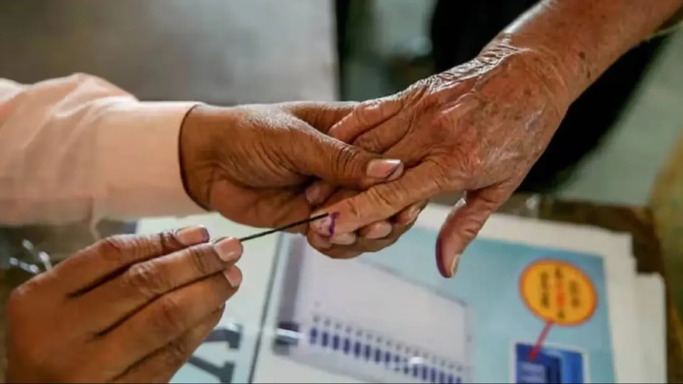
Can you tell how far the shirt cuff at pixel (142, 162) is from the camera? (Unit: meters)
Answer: Somewhere near 0.74 meters.
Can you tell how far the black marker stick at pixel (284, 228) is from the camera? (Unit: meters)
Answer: Somewhere near 0.69 meters.
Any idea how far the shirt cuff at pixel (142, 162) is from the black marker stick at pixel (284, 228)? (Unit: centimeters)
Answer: Around 11 centimeters.
